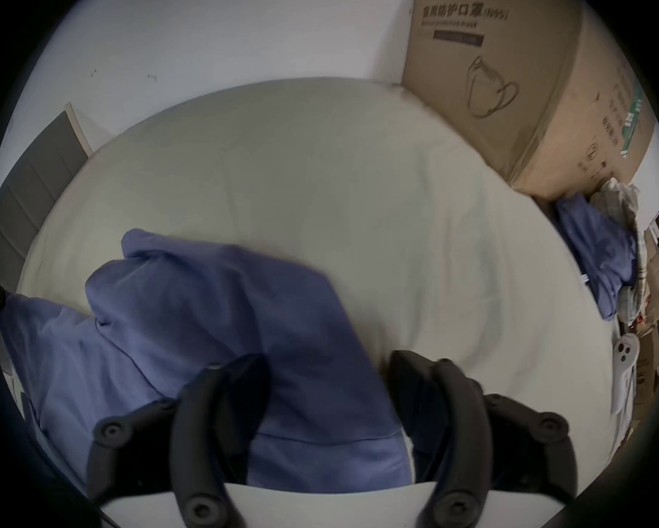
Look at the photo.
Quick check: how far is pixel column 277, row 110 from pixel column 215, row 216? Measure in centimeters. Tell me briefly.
Around 23.6 centimeters.
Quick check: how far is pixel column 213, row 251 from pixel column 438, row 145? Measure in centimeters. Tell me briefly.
Around 29.6 centimeters.
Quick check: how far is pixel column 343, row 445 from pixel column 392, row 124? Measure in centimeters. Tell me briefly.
Around 35.4 centimeters.
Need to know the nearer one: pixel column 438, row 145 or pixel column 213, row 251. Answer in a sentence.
Pixel column 213, row 251 is in front.
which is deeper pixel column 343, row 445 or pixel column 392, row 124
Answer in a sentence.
Pixel column 392, row 124 is farther.
